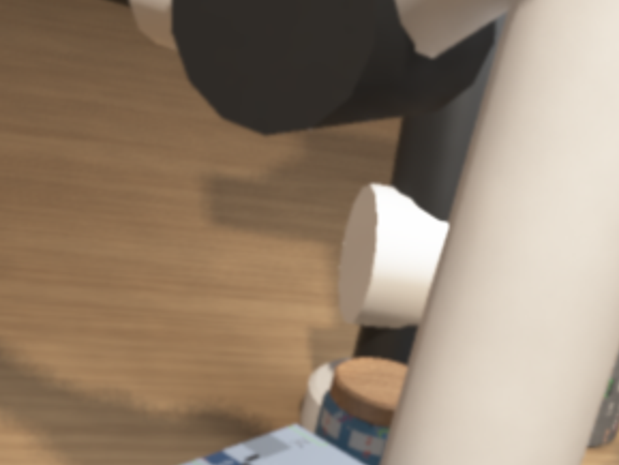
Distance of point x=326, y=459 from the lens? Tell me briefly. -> From where the picture was taken, point x=326, y=459 is about 69 cm away.
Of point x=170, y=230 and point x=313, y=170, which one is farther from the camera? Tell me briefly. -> In this photo, of point x=313, y=170 and point x=170, y=230, the more distant one is point x=313, y=170.
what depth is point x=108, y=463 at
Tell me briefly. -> Point x=108, y=463 lies at roughly 77 cm from the camera.
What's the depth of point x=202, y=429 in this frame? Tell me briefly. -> The distance from the camera to point x=202, y=429 is 84 cm.
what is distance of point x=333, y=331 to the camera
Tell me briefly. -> The estimated depth of point x=333, y=331 from the camera is 105 cm.
